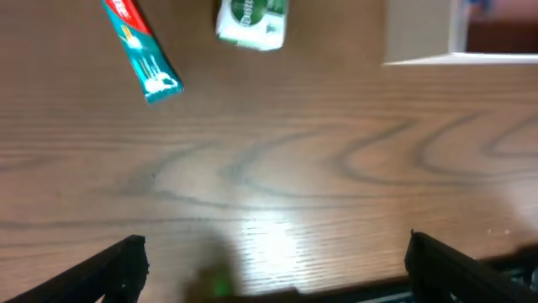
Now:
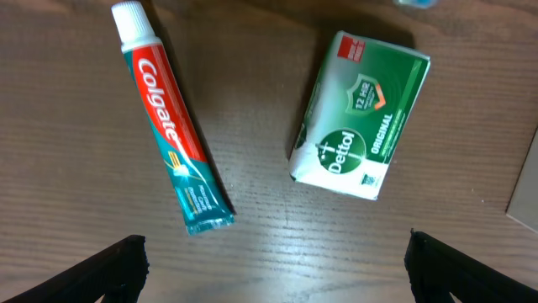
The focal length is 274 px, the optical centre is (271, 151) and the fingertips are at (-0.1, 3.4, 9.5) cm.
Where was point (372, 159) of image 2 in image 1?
[271, 10]
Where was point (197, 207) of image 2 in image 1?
[151, 75]
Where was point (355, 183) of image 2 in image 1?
[262, 32]
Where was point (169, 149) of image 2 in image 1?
[120, 23]
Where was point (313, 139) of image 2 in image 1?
out of view
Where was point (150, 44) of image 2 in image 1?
out of view
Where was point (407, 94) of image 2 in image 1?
out of view
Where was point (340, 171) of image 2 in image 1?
[249, 22]
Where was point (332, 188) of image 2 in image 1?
[246, 40]
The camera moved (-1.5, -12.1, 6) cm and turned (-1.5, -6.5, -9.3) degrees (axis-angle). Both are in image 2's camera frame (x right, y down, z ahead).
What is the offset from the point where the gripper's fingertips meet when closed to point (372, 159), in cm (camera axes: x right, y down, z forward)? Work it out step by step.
In image 1: (271, 10)
Lens distortion: small
Corrected for the turn = (271, 10) rotated by (1.5, 6.5, 9.3) degrees = (326, 4)
Parallax in y = 4 - 159 = -155 px
Pixels from centre = 4 - 151 = -147 px
Depth = (focal length × move down - pixels from centre × move ahead) / parallax = (274 × (-12.1) - (-147) × 6) / (-155) = (-3315.4 - (-882)) / (-155) = -2433.4 / (-155) = 15.7 cm
Right of the camera = (x - centre x) × depth / focal length = (372 - 271) × 15.7 / 274 = 5.8 cm
Down from the camera = (y - centre y) × depth / focal length = (159 - 151) × 15.7 / 274 = 0.5 cm
From the fingertips = (right, down, depth) - fingertips = (5.8, 0.5, 15.7) - (-0.1, 3.4, 9.5) = (5.9, -2.9, 6.2) cm
Between the fingers? no
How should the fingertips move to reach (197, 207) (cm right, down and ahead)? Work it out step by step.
In image 1: (151, 75)
Lens distortion: small
Corrected for the turn = (151, 75) rotated by (1.5, 6.5, 9.3) degrees = (199, 55)
Parallax in y = 55 - 207 = -152 px
Pixels from centre = 55 - 151 = -96 px
Depth = (focal length × move down - pixels from centre × move ahead) / parallax = (274 × (-12.1) - (-96) × 6) / (-152) = (-3315.4 - (-576)) / (-152) = -2739.4 / (-152) = 18.0 cm
Right of the camera = (x - centre x) × depth / focal length = (197 - 271) × 18.0 / 274 = -4.9 cm
Down from the camera = (y - centre y) × depth / focal length = (207 - 151) × 18.0 / 274 = 3.7 cm
From the fingertips = (right, down, depth) - fingertips = (-4.9, 3.7, 18.0) - (-0.1, 3.4, 9.5) = (-4.8, 0.3, 8.5) cm
Between the fingers? no
